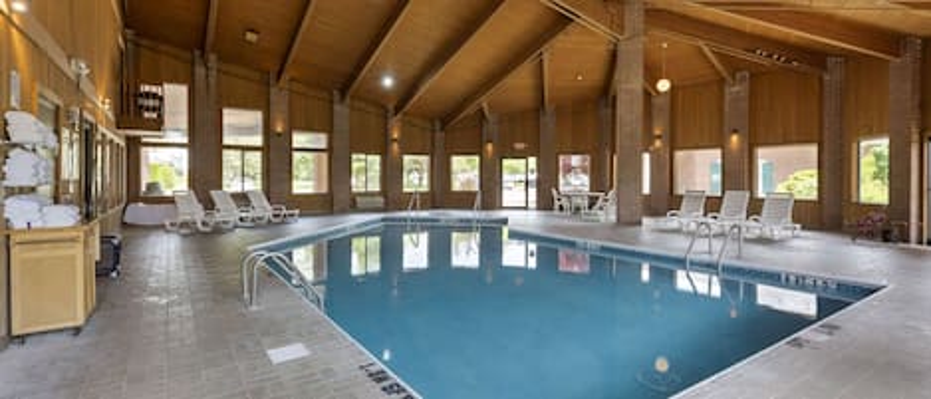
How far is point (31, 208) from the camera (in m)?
3.405
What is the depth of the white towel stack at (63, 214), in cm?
358.3
